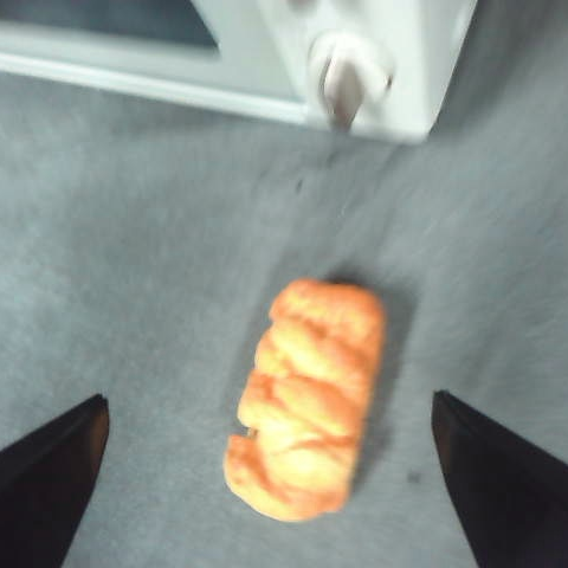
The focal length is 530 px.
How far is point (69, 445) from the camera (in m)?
0.101
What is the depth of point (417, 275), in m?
0.275
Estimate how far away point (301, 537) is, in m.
0.255
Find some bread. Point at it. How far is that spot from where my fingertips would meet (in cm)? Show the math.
Where the fingertips would meet: at (274, 410), depth ~ 12.3 cm
Bread: at (305, 397), depth ~ 23.2 cm
Forward = object depth - fingertip depth = 23.2 - 12.3 = 10.9 cm
Right of the fingertips ~ 1.5 cm
Down from the fingertips ~ 2.0 cm
Straight-line distance = sqrt(forward**2 + right**2 + down**2) = sqrt(10.9**2 + 1.5**2 + 2.0**2) = 11.2 cm
